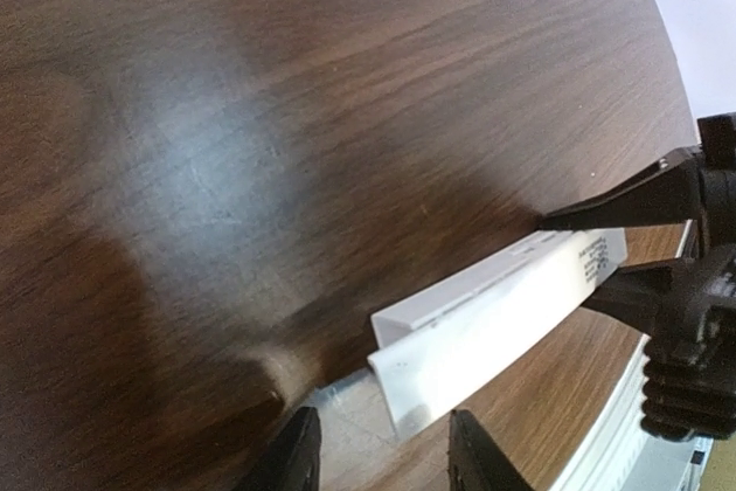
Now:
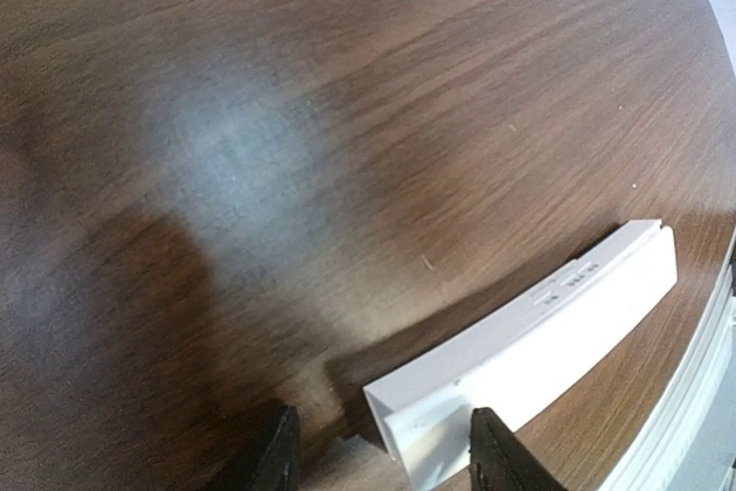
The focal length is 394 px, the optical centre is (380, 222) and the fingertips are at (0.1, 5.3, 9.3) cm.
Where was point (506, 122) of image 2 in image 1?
[487, 106]
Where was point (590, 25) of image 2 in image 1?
[557, 34]
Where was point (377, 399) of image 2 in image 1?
[388, 319]
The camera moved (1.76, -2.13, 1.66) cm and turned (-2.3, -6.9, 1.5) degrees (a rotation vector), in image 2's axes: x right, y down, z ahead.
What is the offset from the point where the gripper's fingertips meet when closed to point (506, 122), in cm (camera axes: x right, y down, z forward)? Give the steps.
Same point in image 1: (487, 106)
Lens distortion: small
With the camera's turn undone = (487, 106) rotated by (2.3, 6.9, -1.5) degrees = (538, 80)
Parallax in y = 80 − 122 = -42 px
Pixels from centre = 80 − 222 = -142 px
Depth = (focal length × move down − pixels from centre × move ahead) / parallax = (394 × (-2.13) − (-142) × 1.66) / (-42) = (-839.22 − (-235.72)) / (-42) = -603.5 / (-42) = 14.4 cm
Right of the camera ≈ 4.9 cm
Down from the camera ≈ -3.9 cm
From the fingertips = (right, down, depth) − fingertips = (4.9, -3.9, 14.4) − (0.1, 5.3, 9.3) = (4.8, -9.2, 5.1) cm
Between the fingers? no
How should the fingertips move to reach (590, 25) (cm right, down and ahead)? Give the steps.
Same point in image 1: (557, 34)
Lens distortion: too large to triangulate
Depth ≈ 16.9 cm
Right of the camera ≈ 11.0 cm
Down from the camera ≈ -10.3 cm
From the fingertips = (right, down, depth) − fingertips = (11.0, -10.3, 16.9) − (0.1, 5.3, 9.3) = (10.9, -15.6, 7.6) cm
Between the fingers? no
